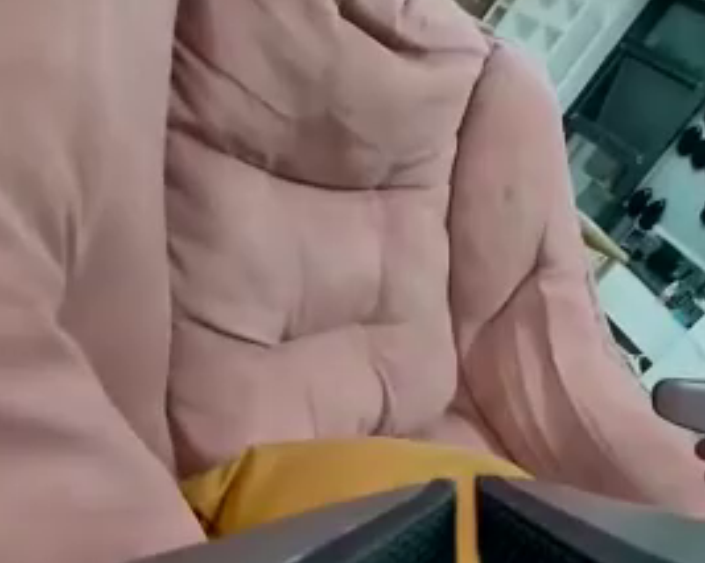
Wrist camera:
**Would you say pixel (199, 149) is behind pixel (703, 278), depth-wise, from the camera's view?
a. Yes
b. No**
b

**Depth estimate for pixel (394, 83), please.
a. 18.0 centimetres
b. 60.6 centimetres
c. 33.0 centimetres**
c

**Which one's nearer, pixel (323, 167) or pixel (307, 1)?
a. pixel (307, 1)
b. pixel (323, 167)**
a

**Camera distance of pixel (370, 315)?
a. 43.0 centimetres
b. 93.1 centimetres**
a

